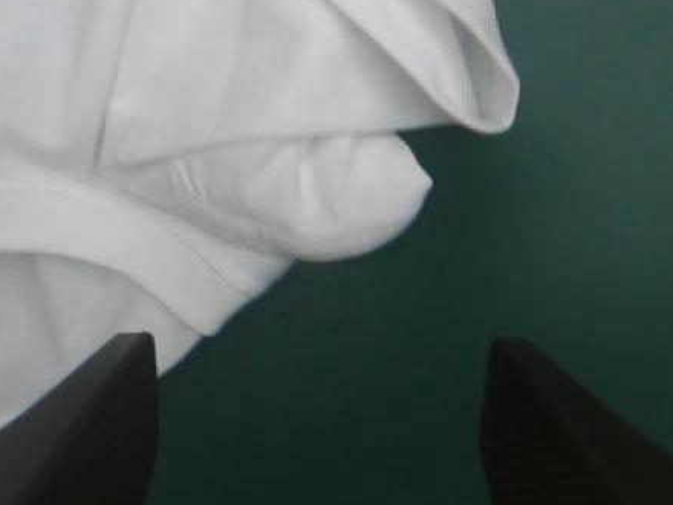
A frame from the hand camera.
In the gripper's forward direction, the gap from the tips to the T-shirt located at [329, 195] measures 0.118 meters.
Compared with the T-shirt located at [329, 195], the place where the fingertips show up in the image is lower.
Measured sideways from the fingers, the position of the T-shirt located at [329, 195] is 0.004 meters to the right.
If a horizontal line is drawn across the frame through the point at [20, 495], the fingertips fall above it.
